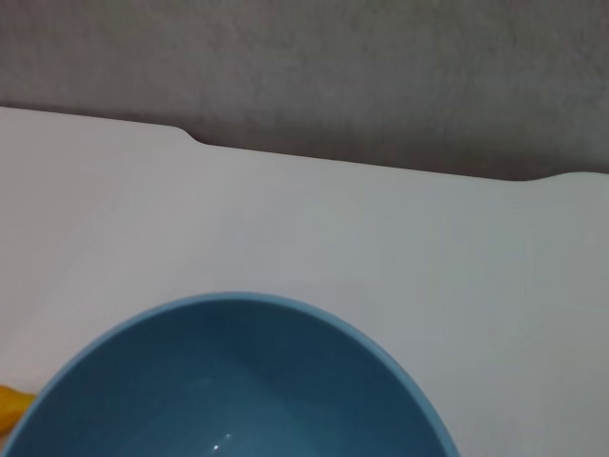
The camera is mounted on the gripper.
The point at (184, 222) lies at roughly 50.6 cm from the camera.
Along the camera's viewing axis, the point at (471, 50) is 45.2 cm out.
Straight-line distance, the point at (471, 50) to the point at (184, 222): 27.6 cm.
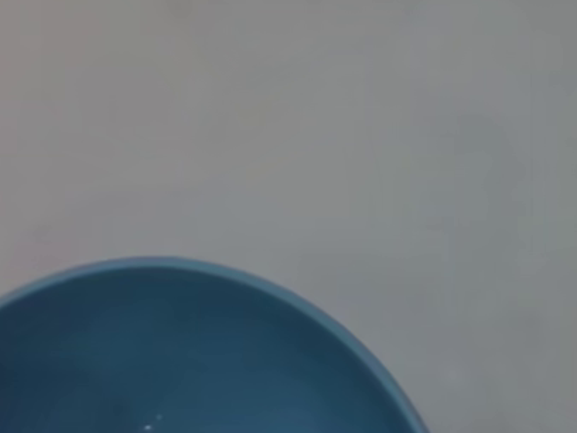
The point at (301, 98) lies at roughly 30.6 cm from the camera.
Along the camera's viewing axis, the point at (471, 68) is 30.1 cm out.
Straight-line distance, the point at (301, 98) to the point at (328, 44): 2.5 cm.
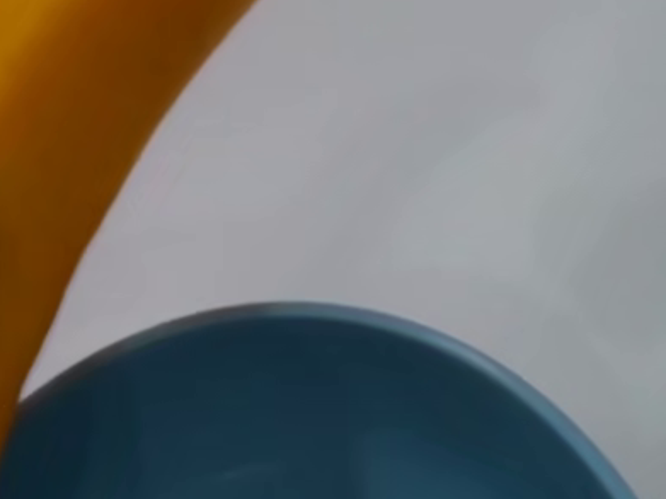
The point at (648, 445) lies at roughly 31.0 cm from the camera.
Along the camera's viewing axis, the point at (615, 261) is 36.0 cm out.
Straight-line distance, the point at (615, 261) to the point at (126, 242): 22.7 cm.
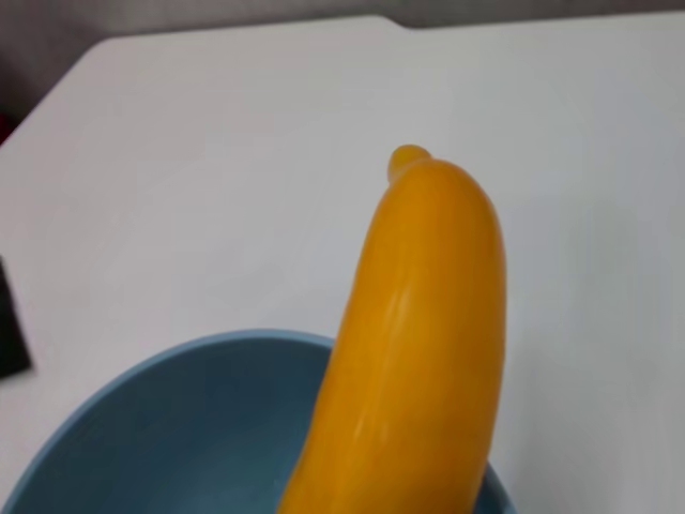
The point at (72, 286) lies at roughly 48.0 cm from the camera.
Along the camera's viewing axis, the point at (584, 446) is 26.7 cm out.
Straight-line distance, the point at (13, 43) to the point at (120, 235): 44.7 cm.
